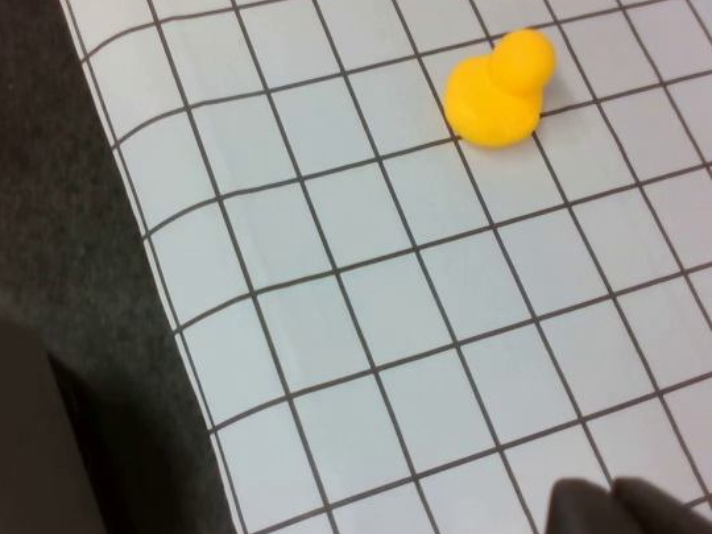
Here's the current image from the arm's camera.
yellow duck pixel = (501, 86)
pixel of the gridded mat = (397, 322)
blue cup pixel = blue cup not visible
